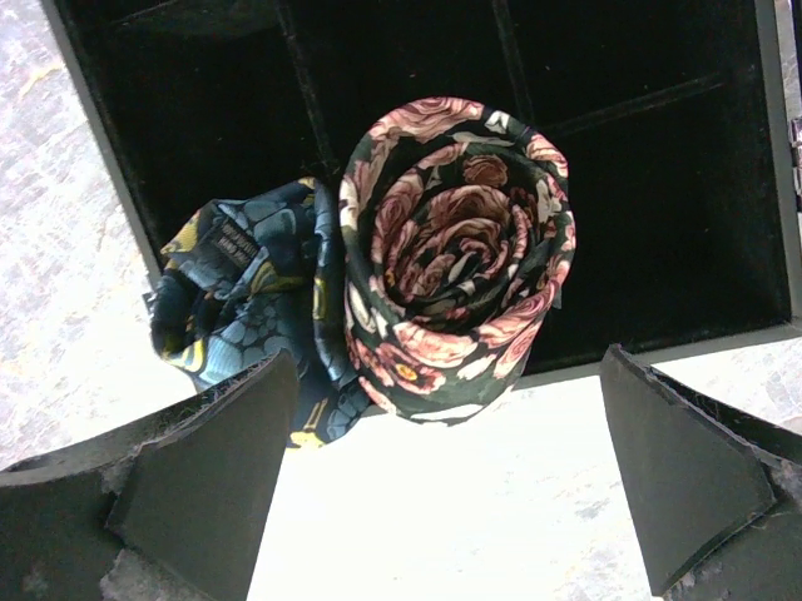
Is the fabric at (454, 209)'s width under 30 mm? Answer yes or no.
no
What is the maximum extent of the fabric at (454, 209)?
105 mm
